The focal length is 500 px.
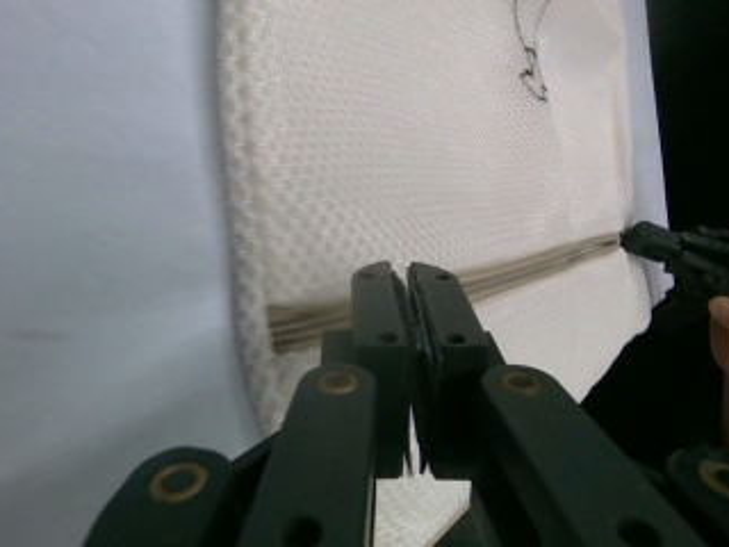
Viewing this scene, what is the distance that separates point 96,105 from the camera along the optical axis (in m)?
0.10

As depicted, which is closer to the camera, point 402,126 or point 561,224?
point 402,126

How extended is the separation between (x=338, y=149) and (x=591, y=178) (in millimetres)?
265

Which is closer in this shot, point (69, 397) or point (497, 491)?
point (497, 491)

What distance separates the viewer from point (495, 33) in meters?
0.24

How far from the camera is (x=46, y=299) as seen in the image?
0.09 m

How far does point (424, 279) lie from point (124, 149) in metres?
0.07

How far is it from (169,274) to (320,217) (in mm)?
51

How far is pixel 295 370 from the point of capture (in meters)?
0.13

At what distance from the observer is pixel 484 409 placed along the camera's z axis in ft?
0.23

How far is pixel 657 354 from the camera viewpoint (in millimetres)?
521

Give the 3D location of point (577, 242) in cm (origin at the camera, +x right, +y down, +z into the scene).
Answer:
(14.2, -2.1, 33.3)

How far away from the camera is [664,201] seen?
1.869ft

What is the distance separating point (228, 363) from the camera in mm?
126

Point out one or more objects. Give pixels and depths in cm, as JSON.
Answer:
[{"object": "cloth", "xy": [418, 137], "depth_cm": 19.1}]

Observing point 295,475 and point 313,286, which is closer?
point 295,475

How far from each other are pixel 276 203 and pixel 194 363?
48 mm

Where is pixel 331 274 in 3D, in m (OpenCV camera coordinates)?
(-0.010, 0.000, 0.149)
